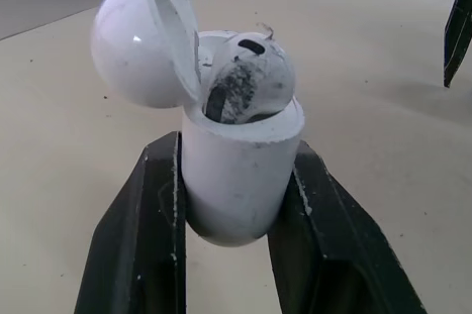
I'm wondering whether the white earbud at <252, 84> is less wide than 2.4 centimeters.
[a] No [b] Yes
b
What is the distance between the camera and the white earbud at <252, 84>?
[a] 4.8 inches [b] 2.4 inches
b
